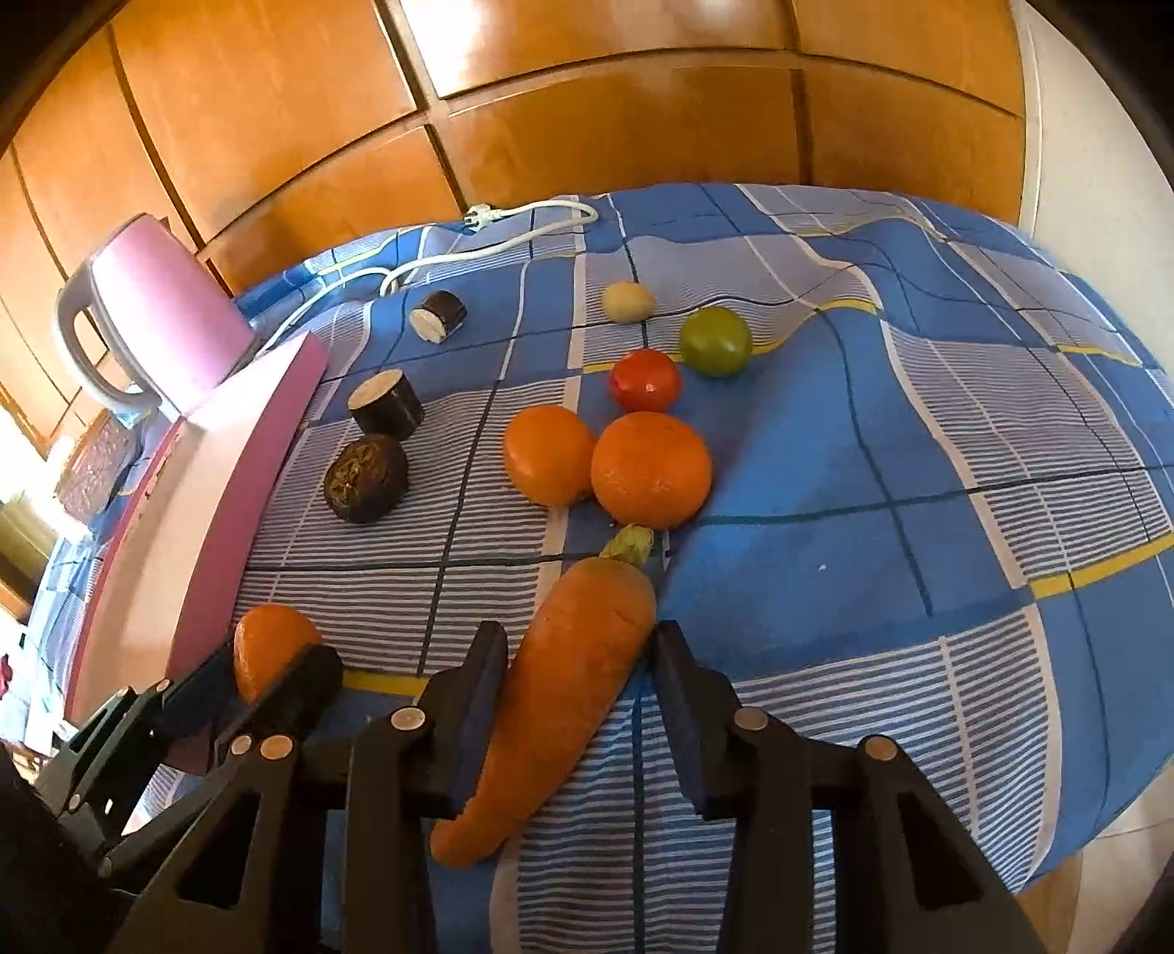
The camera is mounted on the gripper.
Prompt: Turn the image upside down: which of the green fruit seen at (x=715, y=336) or the carrot seen at (x=588, y=630) would now appear lower?
Response: the green fruit

Prompt: If the two objects were slid sideways until they lined up along the camera's line of sight, which would block the other from view, the green fruit seen at (x=715, y=336) or the carrot seen at (x=588, y=630)?
Response: the carrot

